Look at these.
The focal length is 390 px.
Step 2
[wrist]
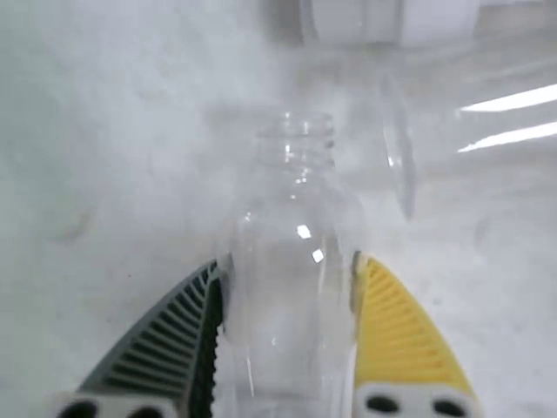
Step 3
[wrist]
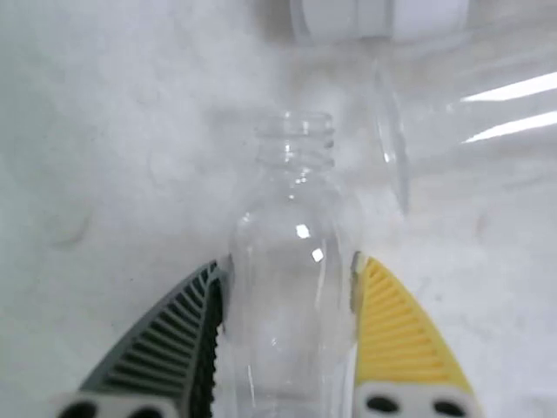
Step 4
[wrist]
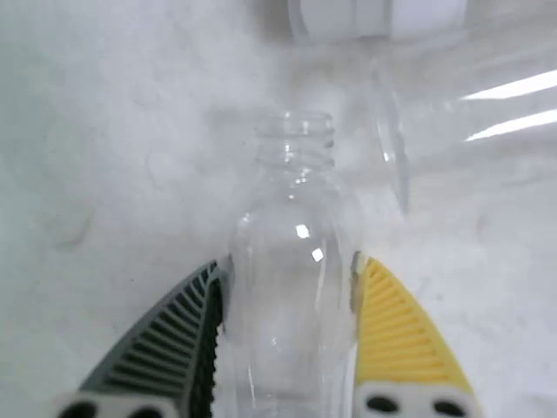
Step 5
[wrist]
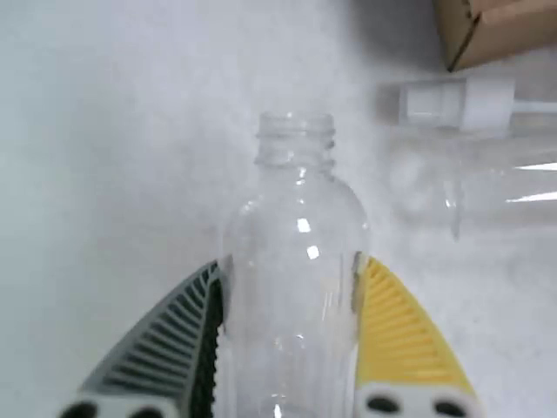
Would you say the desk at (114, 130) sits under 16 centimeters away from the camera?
no

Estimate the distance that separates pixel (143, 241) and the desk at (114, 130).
around 6.4 centimeters

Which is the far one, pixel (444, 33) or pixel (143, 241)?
pixel (143, 241)

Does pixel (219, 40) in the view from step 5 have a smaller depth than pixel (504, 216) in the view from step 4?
no

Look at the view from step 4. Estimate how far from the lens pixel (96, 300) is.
around 15.3 centimeters

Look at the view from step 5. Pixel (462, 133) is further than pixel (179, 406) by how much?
around 8.4 centimeters

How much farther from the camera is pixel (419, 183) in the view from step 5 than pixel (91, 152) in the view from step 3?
4.3 centimeters

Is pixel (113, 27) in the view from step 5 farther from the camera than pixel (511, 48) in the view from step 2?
yes

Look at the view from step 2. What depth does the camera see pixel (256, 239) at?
around 13.9 centimeters

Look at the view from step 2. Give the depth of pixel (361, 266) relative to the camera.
around 13.6 centimeters

